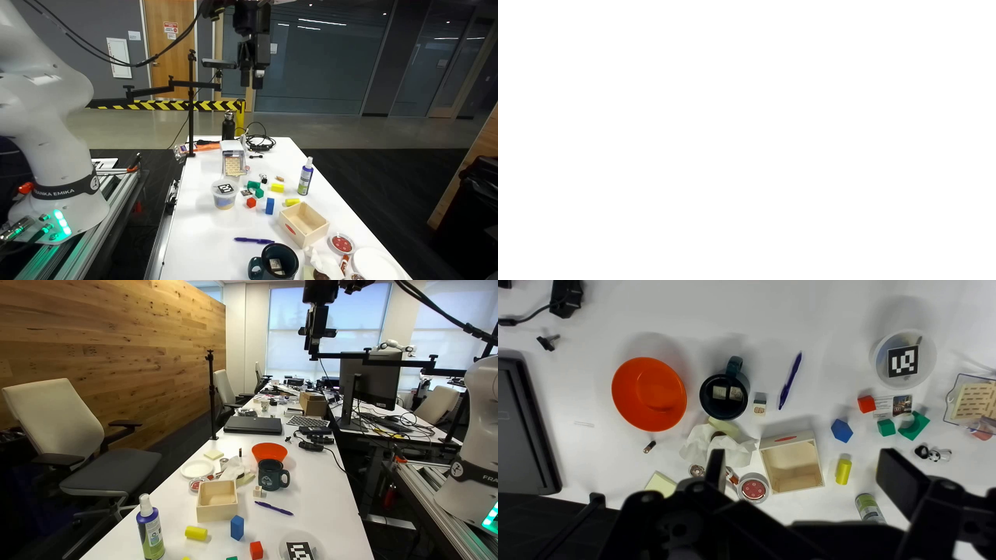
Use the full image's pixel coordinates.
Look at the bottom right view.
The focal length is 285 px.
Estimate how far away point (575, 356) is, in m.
0.708
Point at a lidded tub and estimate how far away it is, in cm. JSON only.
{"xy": [926, 357], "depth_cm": 54.5}
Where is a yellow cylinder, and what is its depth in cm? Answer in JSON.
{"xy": [843, 471], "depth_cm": 71.0}
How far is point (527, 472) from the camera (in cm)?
80.8
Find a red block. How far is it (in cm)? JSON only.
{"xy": [867, 404], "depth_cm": 63.7}
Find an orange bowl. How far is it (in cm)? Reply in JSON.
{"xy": [648, 393], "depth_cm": 71.0}
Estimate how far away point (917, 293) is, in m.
0.571
